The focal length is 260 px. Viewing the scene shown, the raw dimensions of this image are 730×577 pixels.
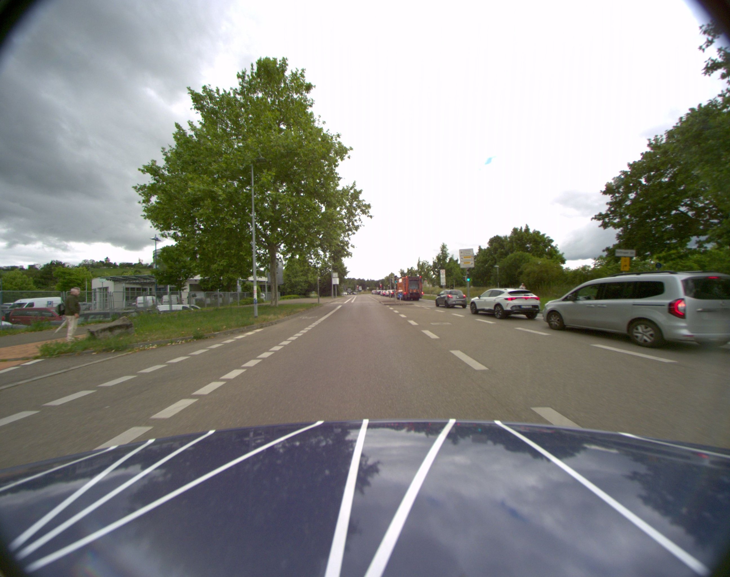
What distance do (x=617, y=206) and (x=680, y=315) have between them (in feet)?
59.9

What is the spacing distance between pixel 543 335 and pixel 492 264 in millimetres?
33123

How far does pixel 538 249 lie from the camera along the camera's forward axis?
108ft

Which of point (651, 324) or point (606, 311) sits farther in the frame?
point (606, 311)

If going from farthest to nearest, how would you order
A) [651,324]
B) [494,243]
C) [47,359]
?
[494,243], [47,359], [651,324]

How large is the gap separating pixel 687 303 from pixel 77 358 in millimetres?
14606

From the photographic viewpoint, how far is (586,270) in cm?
2418

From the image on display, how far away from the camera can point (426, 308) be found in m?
21.8

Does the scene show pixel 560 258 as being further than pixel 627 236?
Yes

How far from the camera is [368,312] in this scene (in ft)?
59.8

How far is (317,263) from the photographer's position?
25.7 m

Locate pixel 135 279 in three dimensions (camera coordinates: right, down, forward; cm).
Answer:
(-4291, -219, 4771)

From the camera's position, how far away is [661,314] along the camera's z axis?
583cm

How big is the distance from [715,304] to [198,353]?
40.5ft

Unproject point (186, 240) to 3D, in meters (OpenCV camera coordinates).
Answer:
(-10.70, -3.01, 15.22)

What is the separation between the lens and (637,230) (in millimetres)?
18476

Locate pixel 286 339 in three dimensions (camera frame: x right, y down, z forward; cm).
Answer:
(-281, 167, 900)

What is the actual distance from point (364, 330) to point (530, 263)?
85.9 ft

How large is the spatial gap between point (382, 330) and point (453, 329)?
2.88 metres

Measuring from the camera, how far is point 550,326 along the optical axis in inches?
358

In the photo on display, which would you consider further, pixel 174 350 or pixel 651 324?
pixel 174 350

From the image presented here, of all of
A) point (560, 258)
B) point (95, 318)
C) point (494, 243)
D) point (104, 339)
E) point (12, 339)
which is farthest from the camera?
point (494, 243)

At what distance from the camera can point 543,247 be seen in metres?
33.4
